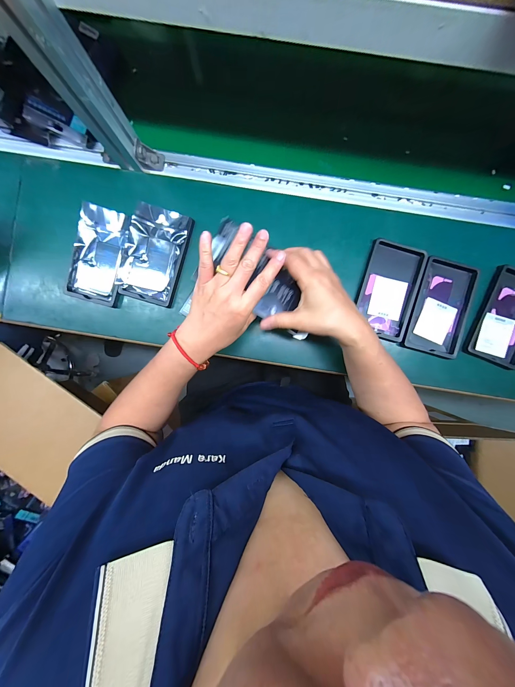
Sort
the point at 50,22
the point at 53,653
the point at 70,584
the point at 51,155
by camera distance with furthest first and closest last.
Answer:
1. the point at 51,155
2. the point at 50,22
3. the point at 70,584
4. the point at 53,653

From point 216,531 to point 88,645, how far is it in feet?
0.269

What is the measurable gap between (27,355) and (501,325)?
1.066 meters

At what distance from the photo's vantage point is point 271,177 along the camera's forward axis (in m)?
0.417

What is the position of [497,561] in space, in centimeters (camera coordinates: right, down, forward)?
(16.7, 15.2, 16.2)

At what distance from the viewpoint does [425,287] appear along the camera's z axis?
40.0 centimetres

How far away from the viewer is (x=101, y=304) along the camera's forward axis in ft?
1.362

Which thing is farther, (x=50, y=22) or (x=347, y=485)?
(x=50, y=22)

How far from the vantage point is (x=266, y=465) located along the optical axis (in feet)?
0.688

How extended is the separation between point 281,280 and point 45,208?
1.467ft

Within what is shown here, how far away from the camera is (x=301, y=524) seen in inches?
7.34

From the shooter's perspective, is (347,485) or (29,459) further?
(29,459)

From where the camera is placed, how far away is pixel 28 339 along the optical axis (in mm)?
614

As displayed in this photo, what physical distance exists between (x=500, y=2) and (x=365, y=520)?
0.424 metres

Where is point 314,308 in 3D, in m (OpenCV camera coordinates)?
(0.072, -0.045, 0.293)

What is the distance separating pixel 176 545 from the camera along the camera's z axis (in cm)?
15.6

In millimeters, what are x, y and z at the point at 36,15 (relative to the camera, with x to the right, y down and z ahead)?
(-208, -309, 219)

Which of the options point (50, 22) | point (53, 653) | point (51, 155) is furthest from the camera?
point (51, 155)

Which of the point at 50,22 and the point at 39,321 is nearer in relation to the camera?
the point at 50,22

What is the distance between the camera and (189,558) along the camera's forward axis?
0.153m

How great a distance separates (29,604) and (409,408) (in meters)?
0.407

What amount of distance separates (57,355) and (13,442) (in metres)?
0.799

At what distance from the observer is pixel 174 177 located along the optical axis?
422 mm
